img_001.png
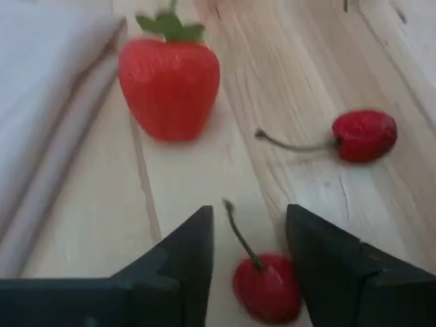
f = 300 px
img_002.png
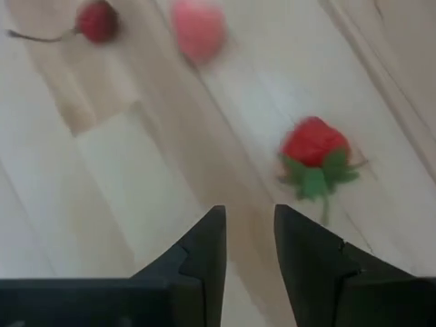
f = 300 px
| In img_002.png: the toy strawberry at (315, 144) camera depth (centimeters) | 14.1 |
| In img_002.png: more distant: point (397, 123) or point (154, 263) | point (397, 123) |
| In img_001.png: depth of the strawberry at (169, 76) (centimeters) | 10.3 |
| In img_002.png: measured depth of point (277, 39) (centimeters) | 15.8 |
